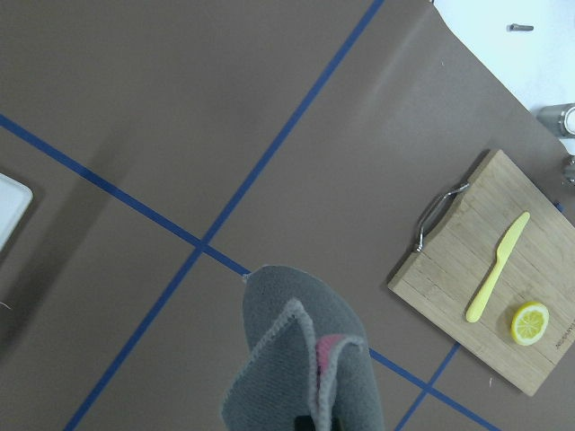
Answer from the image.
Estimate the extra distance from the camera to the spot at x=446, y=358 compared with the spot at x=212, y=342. 9.7 cm.
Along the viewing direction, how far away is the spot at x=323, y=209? 52.6 cm.
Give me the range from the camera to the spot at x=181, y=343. 50.9 cm.
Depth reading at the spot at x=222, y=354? 52.5 cm.
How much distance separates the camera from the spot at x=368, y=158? 52.9 cm.
